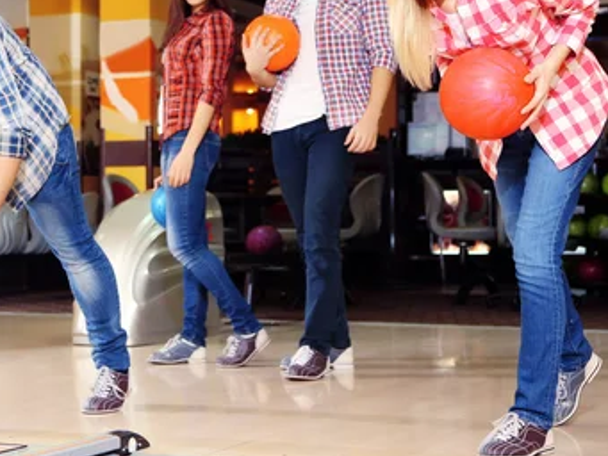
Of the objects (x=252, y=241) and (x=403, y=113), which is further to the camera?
(x=403, y=113)

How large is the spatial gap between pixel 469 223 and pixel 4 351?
176 inches

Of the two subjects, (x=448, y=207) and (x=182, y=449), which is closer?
(x=182, y=449)

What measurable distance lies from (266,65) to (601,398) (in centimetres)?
147

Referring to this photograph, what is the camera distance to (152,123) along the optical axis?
1034 centimetres

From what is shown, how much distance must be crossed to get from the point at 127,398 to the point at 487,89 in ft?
5.19

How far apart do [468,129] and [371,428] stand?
2.82 feet

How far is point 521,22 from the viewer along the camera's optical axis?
282 centimetres

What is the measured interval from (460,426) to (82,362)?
6.68 feet

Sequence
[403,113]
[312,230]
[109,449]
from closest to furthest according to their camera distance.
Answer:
[109,449]
[312,230]
[403,113]

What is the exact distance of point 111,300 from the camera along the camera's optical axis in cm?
345

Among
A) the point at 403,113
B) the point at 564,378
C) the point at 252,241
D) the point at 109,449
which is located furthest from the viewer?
the point at 403,113

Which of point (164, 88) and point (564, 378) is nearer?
point (564, 378)

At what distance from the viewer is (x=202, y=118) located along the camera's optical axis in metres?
4.36

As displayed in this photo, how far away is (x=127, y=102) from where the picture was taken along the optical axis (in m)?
10.4

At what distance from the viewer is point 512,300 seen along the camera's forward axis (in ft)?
26.0

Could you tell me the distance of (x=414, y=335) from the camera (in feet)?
19.5

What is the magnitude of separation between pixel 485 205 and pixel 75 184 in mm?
7002

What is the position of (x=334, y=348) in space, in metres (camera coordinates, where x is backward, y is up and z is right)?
(-4.37, -0.41, 0.10)

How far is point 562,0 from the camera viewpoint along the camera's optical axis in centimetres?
278

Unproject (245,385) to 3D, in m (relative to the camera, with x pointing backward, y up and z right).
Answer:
(-4.09, -0.50, -0.19)

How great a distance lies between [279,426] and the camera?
3.26m

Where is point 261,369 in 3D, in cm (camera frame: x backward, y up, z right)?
(-454, -50, -15)
